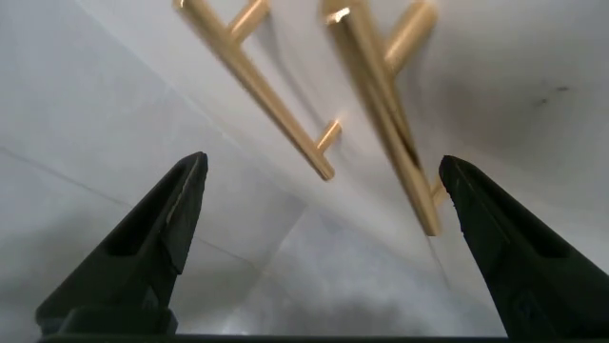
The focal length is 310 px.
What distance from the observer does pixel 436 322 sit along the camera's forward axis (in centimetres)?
62.1
